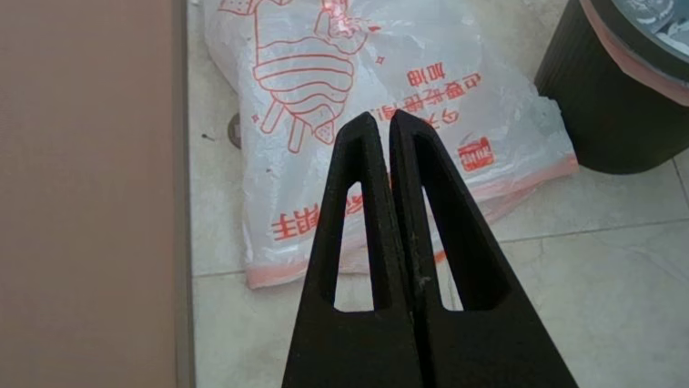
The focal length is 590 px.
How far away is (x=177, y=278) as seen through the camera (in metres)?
0.633

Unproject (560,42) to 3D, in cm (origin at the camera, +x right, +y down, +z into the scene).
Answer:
(23.9, -16.9, 65.7)

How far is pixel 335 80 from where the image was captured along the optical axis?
2.378 feet

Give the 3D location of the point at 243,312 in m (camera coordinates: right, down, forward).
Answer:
(-0.114, 0.133, 0.683)

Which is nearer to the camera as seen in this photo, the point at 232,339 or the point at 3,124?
the point at 3,124

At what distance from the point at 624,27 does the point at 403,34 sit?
319 millimetres

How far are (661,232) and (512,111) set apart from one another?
230 millimetres

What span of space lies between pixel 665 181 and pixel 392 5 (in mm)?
408

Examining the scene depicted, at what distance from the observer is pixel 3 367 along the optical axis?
12.85 inches

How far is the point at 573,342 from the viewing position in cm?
68.7

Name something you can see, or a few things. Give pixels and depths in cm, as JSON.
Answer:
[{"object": "new bag", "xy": [369, 87], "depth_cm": 74.2}, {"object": "black bin", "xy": [601, 114], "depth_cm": 64.4}]

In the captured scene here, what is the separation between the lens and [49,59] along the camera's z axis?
403 mm

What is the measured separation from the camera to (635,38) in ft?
1.606

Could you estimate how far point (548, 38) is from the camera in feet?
2.751

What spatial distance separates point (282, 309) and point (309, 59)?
291 millimetres

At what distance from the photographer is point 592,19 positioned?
0.528m

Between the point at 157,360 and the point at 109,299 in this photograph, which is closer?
the point at 109,299

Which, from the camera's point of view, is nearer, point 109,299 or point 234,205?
point 109,299
